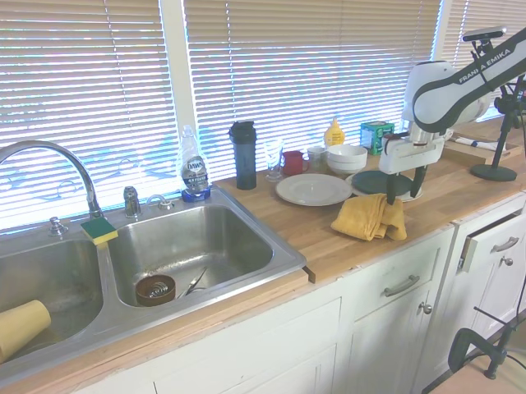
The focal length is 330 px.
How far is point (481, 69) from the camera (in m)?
0.568
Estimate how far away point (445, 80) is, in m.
0.617
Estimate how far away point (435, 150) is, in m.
0.848
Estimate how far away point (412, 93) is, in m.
0.747
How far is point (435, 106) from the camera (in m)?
0.630
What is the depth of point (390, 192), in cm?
85.7
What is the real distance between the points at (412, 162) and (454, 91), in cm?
24.5
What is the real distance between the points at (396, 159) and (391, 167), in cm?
2.3
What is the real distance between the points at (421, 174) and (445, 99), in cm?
29.3
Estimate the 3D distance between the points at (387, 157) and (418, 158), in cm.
10.6
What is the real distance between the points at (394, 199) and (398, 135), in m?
0.174
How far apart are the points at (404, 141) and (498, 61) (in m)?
0.260
